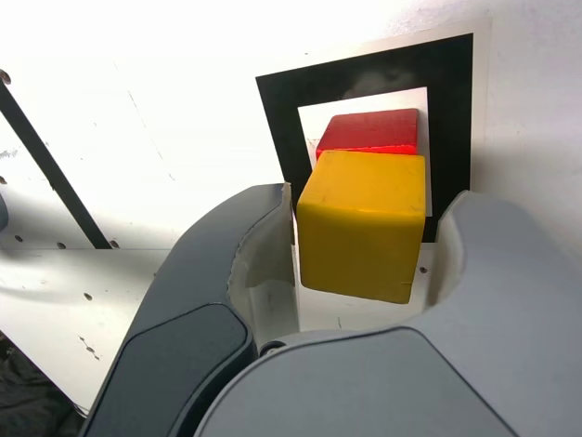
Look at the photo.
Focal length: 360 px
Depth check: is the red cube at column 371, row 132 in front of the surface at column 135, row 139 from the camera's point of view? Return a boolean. True
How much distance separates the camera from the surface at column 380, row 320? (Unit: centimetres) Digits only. 25.8
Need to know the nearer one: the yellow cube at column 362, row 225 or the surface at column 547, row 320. surface at column 547, row 320
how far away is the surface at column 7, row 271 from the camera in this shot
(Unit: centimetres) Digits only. 37.8
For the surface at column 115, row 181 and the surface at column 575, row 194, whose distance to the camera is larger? surface at column 115, row 181
